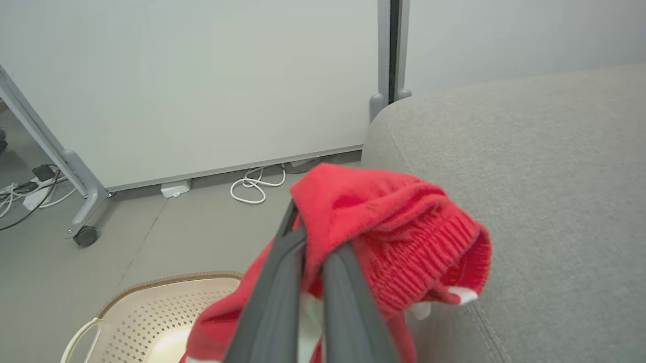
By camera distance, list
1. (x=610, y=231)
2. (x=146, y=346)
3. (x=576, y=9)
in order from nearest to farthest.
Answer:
1. (x=610, y=231)
2. (x=146, y=346)
3. (x=576, y=9)

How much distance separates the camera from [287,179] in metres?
0.904

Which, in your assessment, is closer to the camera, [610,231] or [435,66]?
[610,231]

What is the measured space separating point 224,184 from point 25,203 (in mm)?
871

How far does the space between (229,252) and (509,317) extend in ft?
2.110

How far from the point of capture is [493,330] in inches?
7.61

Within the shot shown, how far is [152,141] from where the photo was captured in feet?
2.570

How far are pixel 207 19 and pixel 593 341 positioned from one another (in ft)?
2.584

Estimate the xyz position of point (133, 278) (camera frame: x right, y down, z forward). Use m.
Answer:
(-0.496, 0.255, 0.671)

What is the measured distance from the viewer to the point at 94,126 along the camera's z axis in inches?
28.97

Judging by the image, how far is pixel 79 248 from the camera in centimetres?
77.9

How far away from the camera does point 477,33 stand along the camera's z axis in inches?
26.62

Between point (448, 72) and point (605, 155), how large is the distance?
1.800ft

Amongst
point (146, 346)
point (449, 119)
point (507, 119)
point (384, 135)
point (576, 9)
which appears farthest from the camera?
point (576, 9)

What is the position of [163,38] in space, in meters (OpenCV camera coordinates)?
(-0.381, -0.344, 0.616)

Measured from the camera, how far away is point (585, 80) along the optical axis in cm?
41.0

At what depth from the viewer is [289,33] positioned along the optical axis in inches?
25.27

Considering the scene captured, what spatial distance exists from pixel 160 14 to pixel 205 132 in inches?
12.24

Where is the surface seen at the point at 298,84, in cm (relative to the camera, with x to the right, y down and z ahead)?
(-6.8, -26.4, 72.1)

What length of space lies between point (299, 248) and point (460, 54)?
81.5 centimetres

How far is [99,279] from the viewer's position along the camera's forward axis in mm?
681

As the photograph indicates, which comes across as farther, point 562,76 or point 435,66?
point 435,66

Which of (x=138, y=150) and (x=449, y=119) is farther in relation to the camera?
(x=138, y=150)
